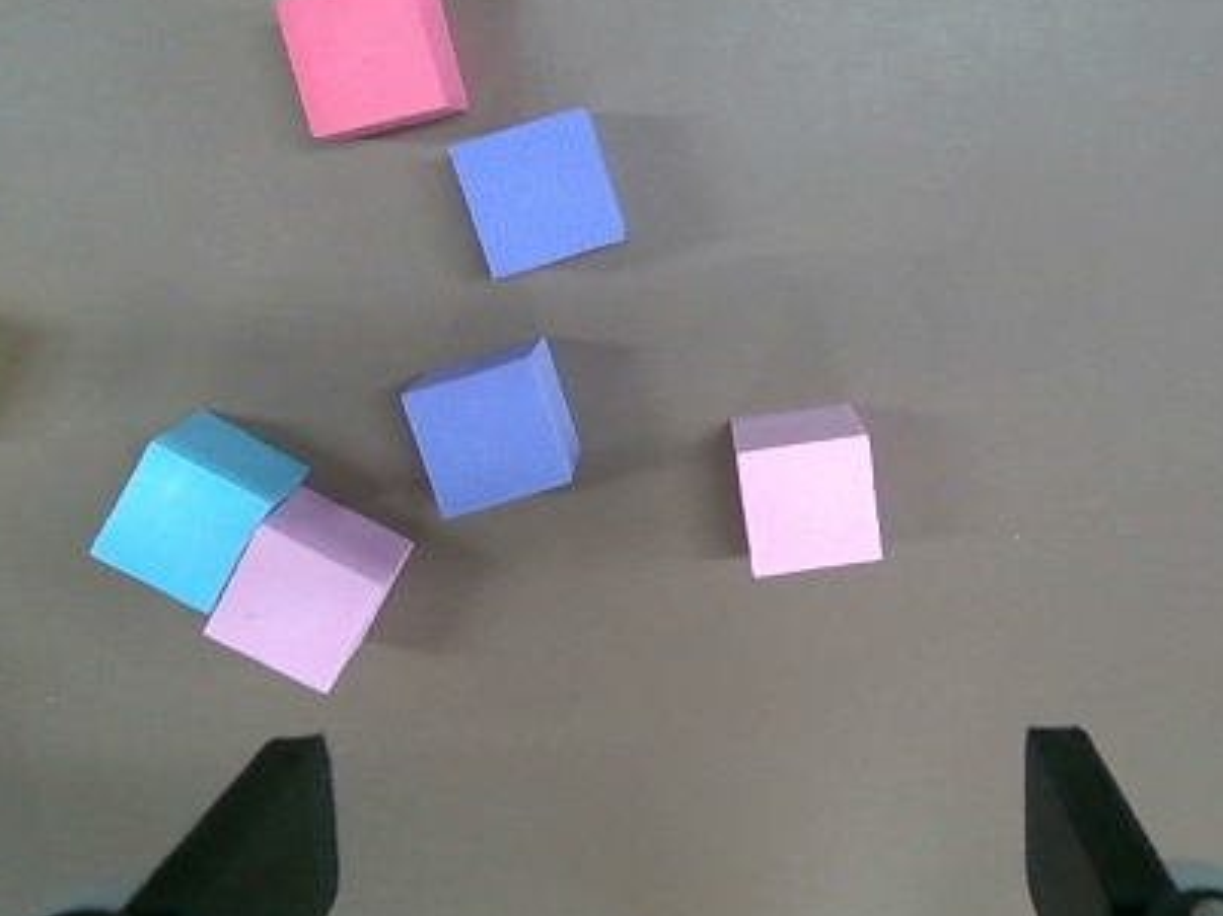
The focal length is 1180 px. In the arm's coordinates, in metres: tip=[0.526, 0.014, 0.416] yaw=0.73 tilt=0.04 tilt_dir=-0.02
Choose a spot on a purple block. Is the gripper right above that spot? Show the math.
Purple block: pixel (801, 458)
Going straight down, the gripper lands at: (701, 321)
Gap right in the image ≈ 0.044 m
Gap up in the image ≈ -0.054 m
Image right, in the arm's axes = (cos(yaw), sin(yaw)) = (cos(0.73), sin(0.73)) = (0.745, 0.667)
Image up, in the arm's axes = (-sin(yaw), cos(yaw)) = (-0.667, 0.745)
Move = gap right × image right + gap up × image up = 0.044 × (0.745, 0.667) + (-0.054) × (-0.667, 0.745) = (0.069, -0.011) m
Target = tip + move = (0.526, 0.014) + (0.069, -0.011) = (0.595, 0.003) m
Length of the move = √(0.069² + (-0.011)²) = 0.070 m
Lined up (within 0.02 m)? 0.070 ≥ 0.02, so no
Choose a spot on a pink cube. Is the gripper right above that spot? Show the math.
Pink cube: pixel (369, 44)
Going straight down, the gripper lands at: (701, 321)
Gap right in the image ≈ -0.137 m
Gap up in the image ≈ 0.131 m
Image right, in the arm's axes = (cos(yaw), sin(yaw)) = (cos(0.73), sin(0.73)) = (0.745, 0.667)
Image up, in the arm's axes = (-sin(yaw), cos(yaw)) = (-0.667, 0.745)
Move = gap right × image right + gap up × image up = -0.137 × (0.745, 0.667) + 0.131 × (-0.667, 0.745) = (-0.189, 0.006) m
Target = tip + move = (0.526, 0.014) + (-0.189, 0.006) = (0.337, 0.020) m
Length of the move = √((-0.189)² + 0.006²) = 0.189 m
Lined up (within 0.02 m)? 0.189 ≥ 0.02, so no
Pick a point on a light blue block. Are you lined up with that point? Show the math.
Light blue block: pixel (208, 479)
Going straight down, the gripper lands at: (701, 321)
Gap right in the image ≈ -0.221 m
Gap up in the image ≈ -0.058 m
Image right, in the arm's axes = (cos(yaw), sin(yaw)) = (cos(0.73), sin(0.73)) = (0.745, 0.667)
Image up, in the arm's axes = (-sin(yaw), cos(yaw)) = (-0.667, 0.745)
Move = gap right × image right + gap up × image up = -0.221 × (0.745, 0.667) + (-0.058) × (-0.667, 0.745) = (-0.126, -0.191) m
Target = tip + move = (0.526, 0.014) + (-0.126, -0.191) = (0.400, -0.177) m
Length of the move = √((-0.126)² + (-0.191)²) = 0.229 m
Lined up (within 0.02 m)? 0.229 ≥ 0.02, so no
